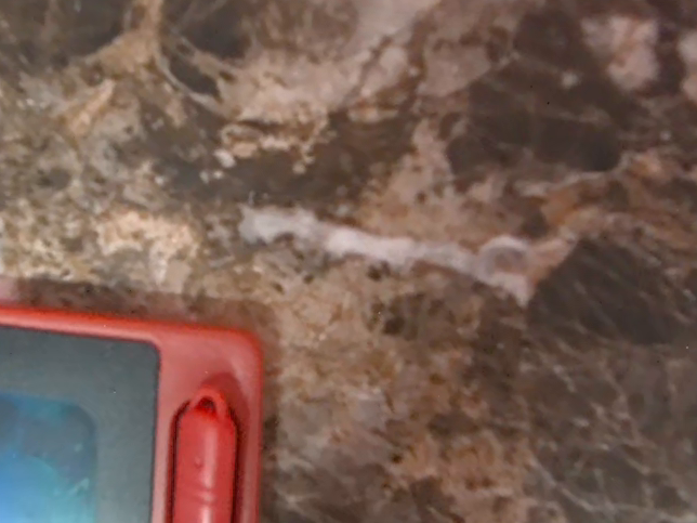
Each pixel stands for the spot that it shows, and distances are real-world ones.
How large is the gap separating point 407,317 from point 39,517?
6.3cm

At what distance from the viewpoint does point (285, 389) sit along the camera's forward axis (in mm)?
110

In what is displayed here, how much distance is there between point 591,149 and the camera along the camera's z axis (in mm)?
106

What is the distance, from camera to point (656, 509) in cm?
11.3

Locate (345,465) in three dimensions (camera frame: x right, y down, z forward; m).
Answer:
(-0.001, 0.029, 0.111)

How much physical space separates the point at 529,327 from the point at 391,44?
0.138 feet

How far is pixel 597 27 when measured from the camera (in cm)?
10.4

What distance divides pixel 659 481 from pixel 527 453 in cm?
1.9

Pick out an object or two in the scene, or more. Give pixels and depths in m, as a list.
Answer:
- red stylus (202, 496): 0.106 m

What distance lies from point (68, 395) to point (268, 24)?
0.194 feet

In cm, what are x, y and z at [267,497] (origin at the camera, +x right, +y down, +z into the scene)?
(-1.3, 3.4, 11.2)

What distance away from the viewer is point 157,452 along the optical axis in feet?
0.350

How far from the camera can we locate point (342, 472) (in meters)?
0.111

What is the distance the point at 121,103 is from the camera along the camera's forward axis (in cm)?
10.4

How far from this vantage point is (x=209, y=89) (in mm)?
104
